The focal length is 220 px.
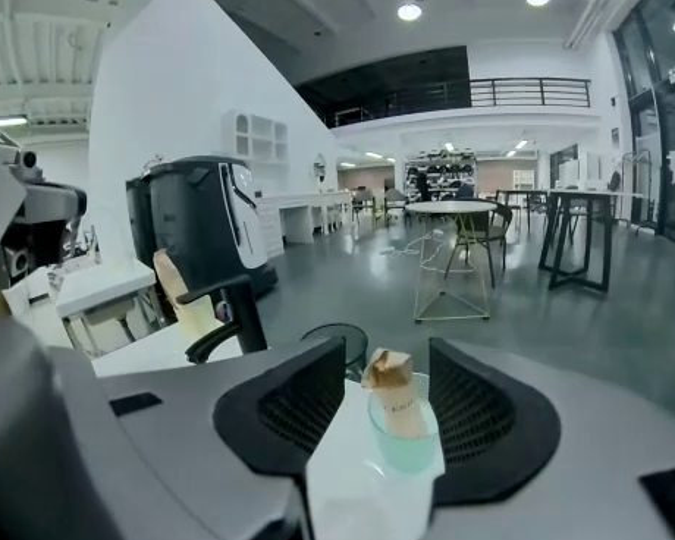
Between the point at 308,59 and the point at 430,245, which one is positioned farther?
the point at 308,59

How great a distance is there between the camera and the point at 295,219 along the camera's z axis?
3.408 metres

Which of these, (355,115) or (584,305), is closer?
(584,305)

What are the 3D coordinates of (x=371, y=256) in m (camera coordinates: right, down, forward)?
(0.397, -0.158, 2.562)

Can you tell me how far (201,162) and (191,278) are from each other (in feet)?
2.347

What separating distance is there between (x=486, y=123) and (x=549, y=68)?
2.413 metres

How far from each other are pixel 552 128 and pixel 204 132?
23.039 ft

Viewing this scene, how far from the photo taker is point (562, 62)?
6.760 feet

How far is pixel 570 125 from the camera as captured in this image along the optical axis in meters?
2.614

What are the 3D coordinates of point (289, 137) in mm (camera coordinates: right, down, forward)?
(-889, -2179, 3357)

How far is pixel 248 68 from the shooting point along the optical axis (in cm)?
241.4

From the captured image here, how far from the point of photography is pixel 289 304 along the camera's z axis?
164.0 centimetres

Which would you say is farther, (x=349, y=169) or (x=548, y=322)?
(x=349, y=169)

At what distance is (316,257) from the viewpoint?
2.690 m

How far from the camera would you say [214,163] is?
1.308m

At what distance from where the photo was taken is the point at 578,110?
7.520 feet

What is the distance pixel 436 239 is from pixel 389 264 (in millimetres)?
1208

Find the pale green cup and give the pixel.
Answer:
(404, 438)
